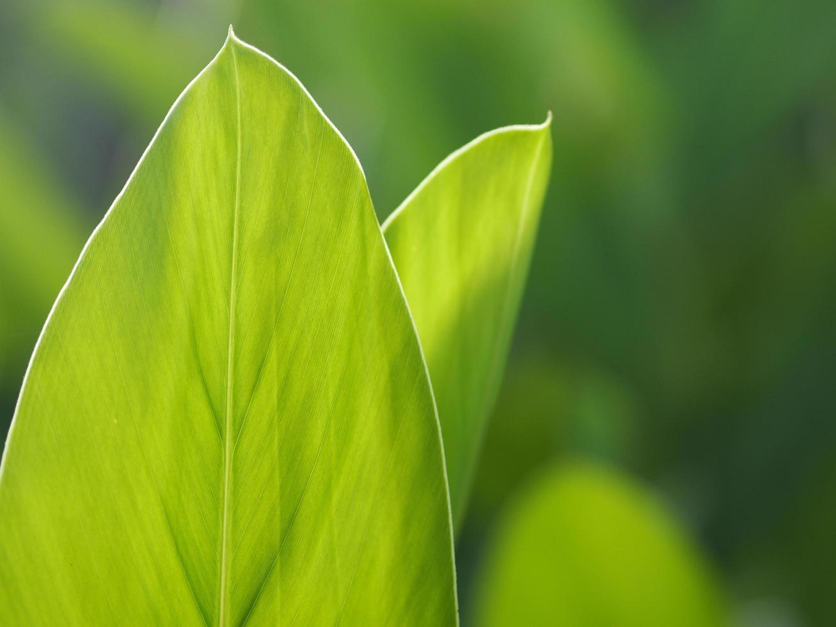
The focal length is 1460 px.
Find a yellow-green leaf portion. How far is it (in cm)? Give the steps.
Position in the image: (470, 276)
Edges: (457, 523), (490, 132)
Size in pixels = √((490 − 457)² + (523 − 132)²) = 392 px
True size ≈ 8.5 cm
Depth = focal length × true size ÷ size in pixels = 1460 × 8.5 ÷ 392 = 31.7 cm
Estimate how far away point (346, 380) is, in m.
0.28
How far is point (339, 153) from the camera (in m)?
0.27
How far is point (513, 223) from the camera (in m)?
0.32
